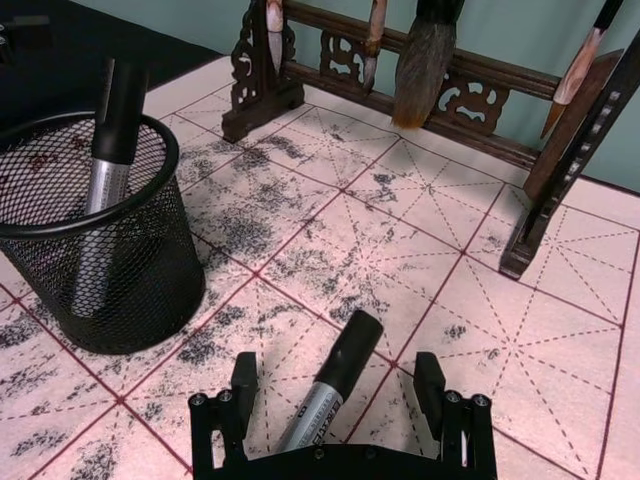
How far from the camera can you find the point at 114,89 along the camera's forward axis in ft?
0.57

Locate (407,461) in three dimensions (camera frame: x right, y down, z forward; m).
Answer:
(0.024, 0.061, 0.108)

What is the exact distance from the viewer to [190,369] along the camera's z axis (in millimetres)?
206

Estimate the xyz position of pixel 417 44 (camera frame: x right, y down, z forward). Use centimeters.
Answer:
(5.6, -11.4, 22.5)

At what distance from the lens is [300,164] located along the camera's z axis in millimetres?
330

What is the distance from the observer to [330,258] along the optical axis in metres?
0.26

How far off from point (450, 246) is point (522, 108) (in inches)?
6.20

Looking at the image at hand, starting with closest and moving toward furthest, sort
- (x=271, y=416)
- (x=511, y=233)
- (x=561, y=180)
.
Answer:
(x=271, y=416) → (x=561, y=180) → (x=511, y=233)

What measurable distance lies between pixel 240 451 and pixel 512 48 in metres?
0.35

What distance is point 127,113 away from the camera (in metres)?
0.18

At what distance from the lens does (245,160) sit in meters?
0.33

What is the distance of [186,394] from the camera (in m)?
0.20

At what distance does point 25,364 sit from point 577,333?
304mm

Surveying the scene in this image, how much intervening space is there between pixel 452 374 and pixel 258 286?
0.12 metres

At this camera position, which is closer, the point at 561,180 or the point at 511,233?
the point at 561,180

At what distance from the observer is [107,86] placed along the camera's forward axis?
174 millimetres

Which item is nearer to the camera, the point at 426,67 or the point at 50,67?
the point at 426,67
